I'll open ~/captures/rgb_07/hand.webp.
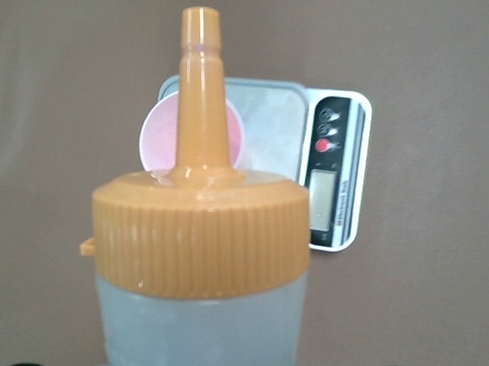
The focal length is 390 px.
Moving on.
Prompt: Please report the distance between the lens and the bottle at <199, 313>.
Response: roughly 2.8 inches

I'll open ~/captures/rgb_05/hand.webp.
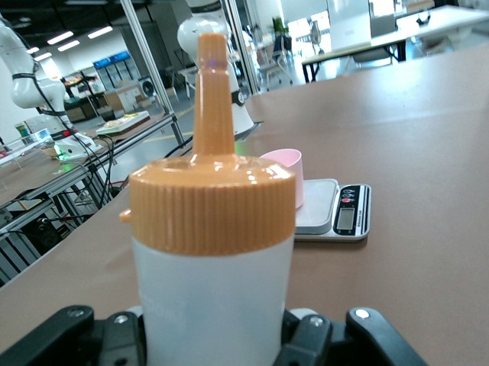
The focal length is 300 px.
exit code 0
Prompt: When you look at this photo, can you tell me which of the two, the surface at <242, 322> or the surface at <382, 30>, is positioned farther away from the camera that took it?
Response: the surface at <382, 30>

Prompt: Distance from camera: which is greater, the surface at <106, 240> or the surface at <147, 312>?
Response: the surface at <106, 240>

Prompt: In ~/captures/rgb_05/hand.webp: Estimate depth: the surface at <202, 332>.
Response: roughly 3.3 inches

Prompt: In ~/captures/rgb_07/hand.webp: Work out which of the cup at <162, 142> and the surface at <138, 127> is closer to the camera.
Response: the cup at <162, 142>

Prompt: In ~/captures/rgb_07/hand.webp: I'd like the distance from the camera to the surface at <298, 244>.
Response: roughly 12.0 inches

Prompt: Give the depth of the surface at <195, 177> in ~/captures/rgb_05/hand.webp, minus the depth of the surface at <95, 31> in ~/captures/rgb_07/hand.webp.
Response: -14.4 inches

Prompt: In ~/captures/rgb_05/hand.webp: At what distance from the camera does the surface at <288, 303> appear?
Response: roughly 14.1 inches

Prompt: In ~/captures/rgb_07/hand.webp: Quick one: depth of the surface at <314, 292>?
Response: roughly 14.0 inches

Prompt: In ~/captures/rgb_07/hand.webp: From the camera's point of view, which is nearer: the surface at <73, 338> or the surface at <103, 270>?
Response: the surface at <103, 270>

